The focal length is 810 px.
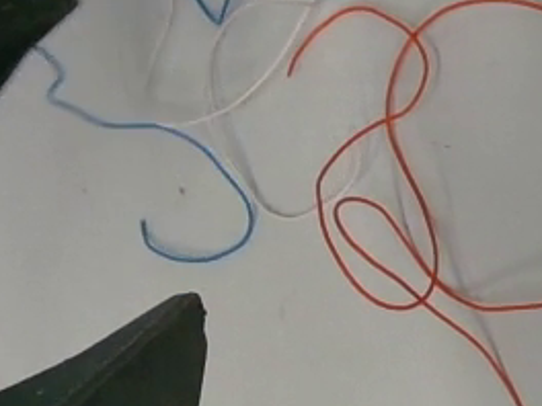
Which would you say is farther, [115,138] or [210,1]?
[115,138]

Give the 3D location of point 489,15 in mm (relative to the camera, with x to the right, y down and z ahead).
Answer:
(86, -74, 310)

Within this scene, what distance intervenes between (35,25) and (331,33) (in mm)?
121

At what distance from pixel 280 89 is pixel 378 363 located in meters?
0.13

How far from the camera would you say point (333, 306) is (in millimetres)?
365

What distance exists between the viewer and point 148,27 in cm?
41.9

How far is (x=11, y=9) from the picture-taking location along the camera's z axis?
0.29 meters

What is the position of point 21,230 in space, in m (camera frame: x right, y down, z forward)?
(-0.142, 0.016, 0.491)

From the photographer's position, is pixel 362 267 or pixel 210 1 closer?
pixel 362 267

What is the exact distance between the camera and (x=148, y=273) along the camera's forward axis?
1.419 feet

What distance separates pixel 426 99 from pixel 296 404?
0.16m

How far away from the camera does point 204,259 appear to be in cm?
40.9

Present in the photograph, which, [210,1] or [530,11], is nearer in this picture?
[530,11]

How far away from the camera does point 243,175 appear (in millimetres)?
390

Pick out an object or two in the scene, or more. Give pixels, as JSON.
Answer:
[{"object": "red cable", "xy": [504, 3]}]

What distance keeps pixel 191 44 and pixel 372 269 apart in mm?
144

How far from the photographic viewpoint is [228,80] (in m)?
0.39

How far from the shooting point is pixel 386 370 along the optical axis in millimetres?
351
